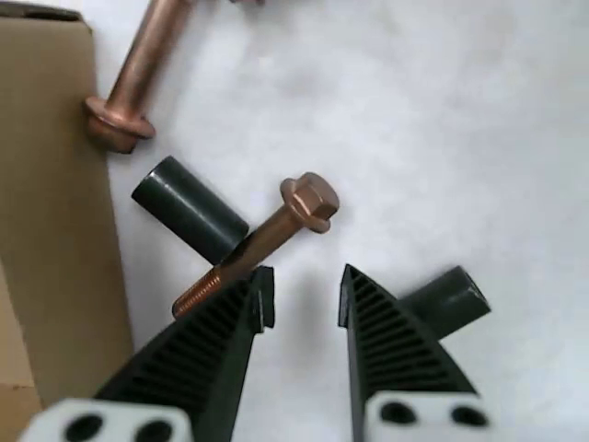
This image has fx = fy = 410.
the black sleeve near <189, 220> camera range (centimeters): 13.2
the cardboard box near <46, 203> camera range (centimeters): 11.7
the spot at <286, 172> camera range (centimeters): 14.0
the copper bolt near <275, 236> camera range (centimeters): 13.8
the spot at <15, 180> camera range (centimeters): 10.5
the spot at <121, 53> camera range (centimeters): 13.1
